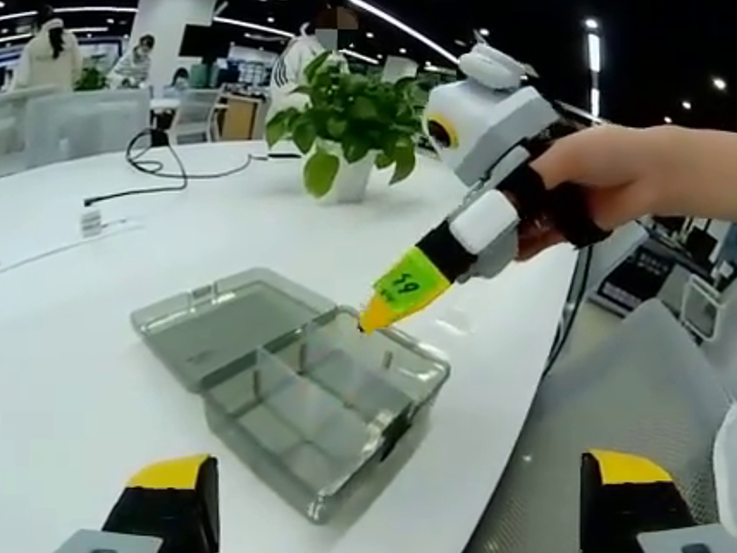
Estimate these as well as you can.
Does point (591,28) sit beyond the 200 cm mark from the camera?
yes
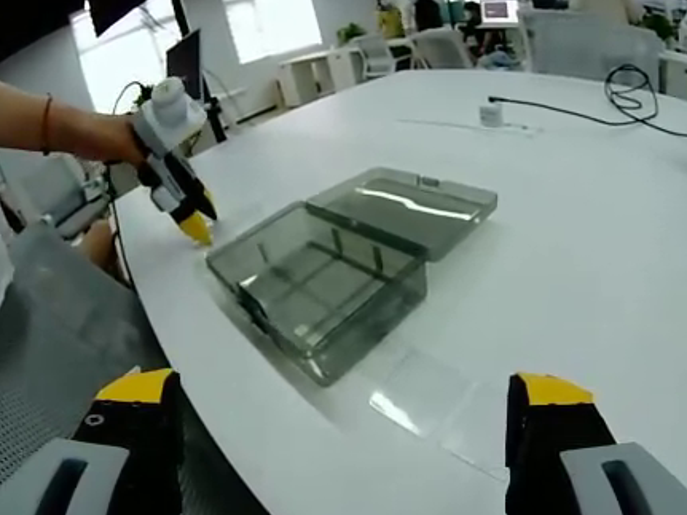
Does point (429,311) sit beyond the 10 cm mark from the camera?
yes
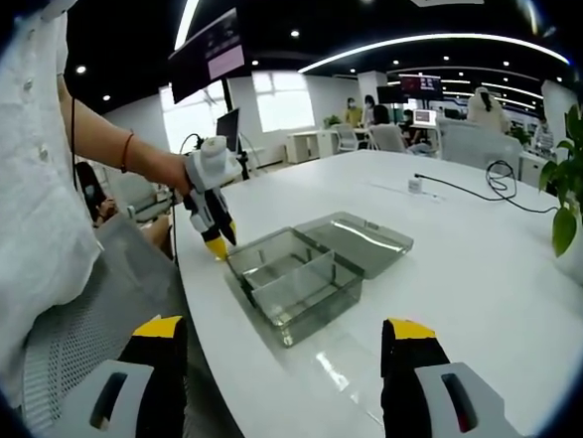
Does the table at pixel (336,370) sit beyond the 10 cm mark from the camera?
yes
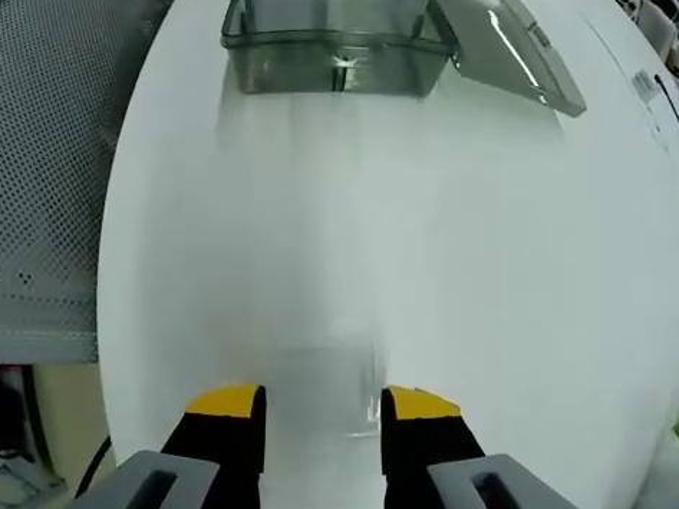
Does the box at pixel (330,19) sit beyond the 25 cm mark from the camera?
no
